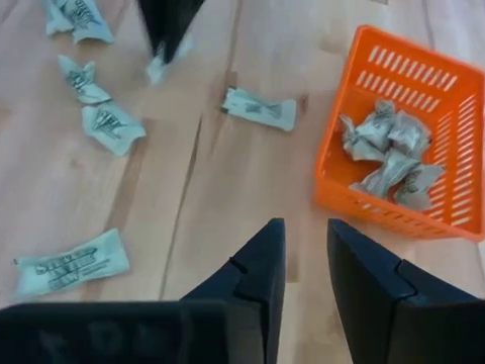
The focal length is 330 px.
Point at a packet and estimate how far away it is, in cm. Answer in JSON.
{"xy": [54, 273], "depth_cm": 19.1}
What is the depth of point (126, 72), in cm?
27.1
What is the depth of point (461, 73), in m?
0.267
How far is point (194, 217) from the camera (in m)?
0.228
